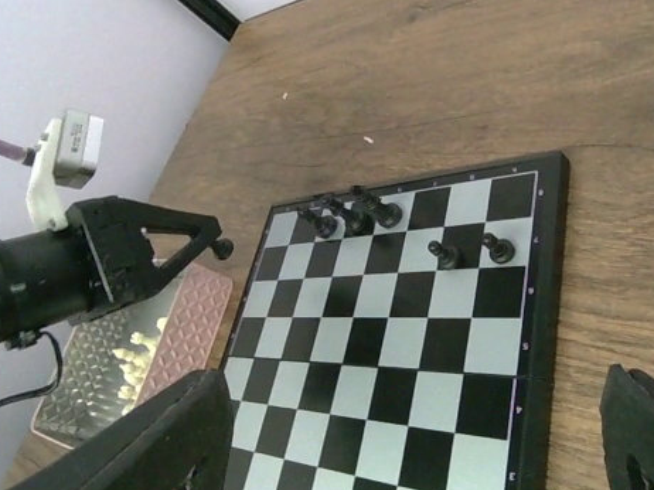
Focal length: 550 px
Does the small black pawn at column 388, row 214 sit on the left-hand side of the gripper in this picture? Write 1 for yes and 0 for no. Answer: 1
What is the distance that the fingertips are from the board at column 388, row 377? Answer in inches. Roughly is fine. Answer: 10
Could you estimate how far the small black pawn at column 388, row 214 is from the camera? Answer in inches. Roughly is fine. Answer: 16
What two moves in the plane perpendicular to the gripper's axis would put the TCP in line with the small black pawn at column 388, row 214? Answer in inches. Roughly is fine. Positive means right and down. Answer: (-1, 4)
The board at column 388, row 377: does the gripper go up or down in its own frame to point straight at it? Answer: down
